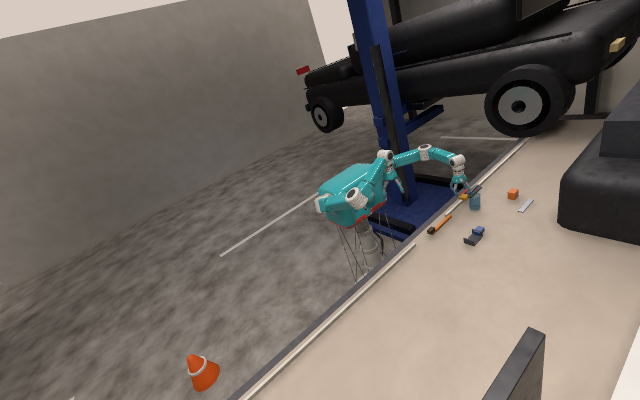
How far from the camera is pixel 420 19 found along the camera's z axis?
273.4 cm

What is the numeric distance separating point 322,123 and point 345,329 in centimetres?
349.5

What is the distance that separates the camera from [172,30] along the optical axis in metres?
6.299

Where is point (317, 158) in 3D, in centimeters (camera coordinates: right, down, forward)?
(-5.8, -96.9, 653.9)

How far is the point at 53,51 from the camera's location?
529.7 centimetres

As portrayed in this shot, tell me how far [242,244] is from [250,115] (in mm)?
4676

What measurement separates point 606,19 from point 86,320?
6.167 metres

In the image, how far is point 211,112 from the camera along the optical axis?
7.115 m

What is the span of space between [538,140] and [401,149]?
1.321 meters

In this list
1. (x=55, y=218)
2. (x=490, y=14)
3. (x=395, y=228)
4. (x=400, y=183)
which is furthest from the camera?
(x=55, y=218)

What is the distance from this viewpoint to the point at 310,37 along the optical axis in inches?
325.40

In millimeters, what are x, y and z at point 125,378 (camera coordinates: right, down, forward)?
(-1868, 1714, 2689)

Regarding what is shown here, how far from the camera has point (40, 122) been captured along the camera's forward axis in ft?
17.678

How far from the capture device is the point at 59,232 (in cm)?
587.8

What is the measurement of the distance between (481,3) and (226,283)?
3807mm

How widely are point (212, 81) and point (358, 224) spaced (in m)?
6.574

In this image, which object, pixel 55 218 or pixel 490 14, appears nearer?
pixel 490 14

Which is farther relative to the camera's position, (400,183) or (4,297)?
(4,297)

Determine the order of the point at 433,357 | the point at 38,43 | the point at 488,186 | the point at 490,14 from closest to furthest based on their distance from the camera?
the point at 433,357
the point at 488,186
the point at 490,14
the point at 38,43

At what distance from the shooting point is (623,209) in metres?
1.160

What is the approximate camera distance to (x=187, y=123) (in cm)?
685.1

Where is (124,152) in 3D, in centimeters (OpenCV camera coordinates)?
(-436.0, -105.9, 624.3)

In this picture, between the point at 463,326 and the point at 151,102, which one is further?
the point at 151,102
